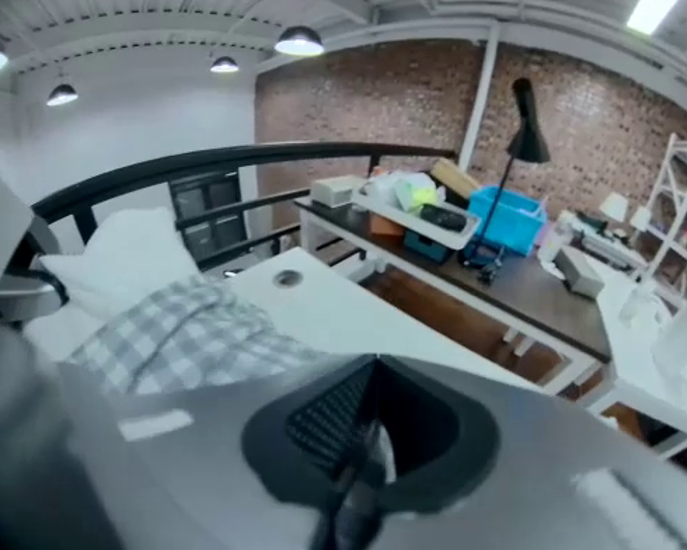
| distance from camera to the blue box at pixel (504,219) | 24.3 inches |
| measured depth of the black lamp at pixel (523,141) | 14.3 inches |
